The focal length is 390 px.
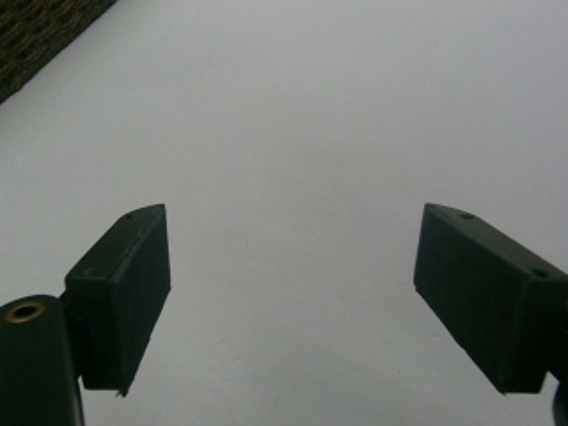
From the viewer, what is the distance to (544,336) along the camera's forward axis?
7.2cm

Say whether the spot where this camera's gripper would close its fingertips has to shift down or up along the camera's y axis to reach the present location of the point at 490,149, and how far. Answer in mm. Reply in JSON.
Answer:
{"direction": "up", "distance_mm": 41}

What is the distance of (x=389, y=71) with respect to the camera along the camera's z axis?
0.863 feet

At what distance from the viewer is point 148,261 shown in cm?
8.3

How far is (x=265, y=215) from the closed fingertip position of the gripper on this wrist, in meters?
0.10

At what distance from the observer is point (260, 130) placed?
25.0cm

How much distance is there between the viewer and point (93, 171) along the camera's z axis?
0.25 metres

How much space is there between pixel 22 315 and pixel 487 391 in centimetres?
16.4

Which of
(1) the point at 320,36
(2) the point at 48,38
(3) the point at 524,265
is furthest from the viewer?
(2) the point at 48,38

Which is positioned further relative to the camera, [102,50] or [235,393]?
[102,50]

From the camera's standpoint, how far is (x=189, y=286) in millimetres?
197

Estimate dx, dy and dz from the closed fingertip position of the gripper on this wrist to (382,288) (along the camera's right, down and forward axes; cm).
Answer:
(4.5, 2.9, 7.1)

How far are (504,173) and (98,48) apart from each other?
1.095ft

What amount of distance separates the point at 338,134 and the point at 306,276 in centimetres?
9.5

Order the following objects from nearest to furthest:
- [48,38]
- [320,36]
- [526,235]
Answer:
[526,235] → [320,36] → [48,38]

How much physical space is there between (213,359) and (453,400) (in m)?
0.10

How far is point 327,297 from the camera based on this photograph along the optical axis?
0.18m

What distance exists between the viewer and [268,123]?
25.2cm

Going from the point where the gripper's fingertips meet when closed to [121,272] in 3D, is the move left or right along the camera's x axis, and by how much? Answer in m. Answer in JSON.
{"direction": "left", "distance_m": 0.030}

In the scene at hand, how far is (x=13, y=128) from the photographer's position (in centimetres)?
29.0

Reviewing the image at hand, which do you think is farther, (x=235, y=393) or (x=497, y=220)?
(x=497, y=220)

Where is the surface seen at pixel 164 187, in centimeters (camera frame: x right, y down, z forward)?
(-7.5, -1.6, 23.6)

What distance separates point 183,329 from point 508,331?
0.485 feet

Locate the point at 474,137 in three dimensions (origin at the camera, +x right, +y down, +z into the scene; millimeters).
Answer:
(106, -42, 223)

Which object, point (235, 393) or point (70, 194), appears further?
point (70, 194)

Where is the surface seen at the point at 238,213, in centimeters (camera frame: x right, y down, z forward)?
(-2.6, 0.1, 21.7)

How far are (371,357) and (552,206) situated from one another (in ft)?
0.38
